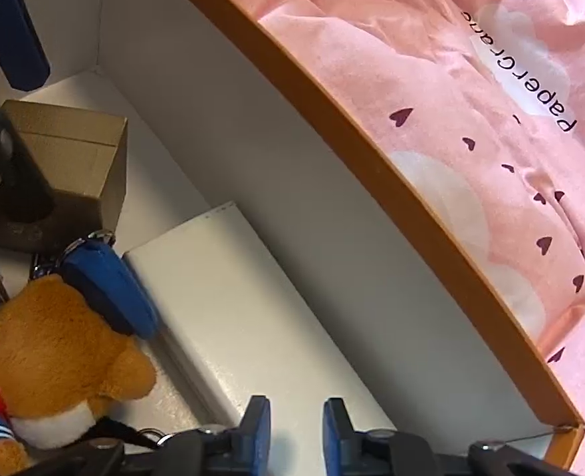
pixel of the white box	(242, 321)
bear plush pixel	(56, 349)
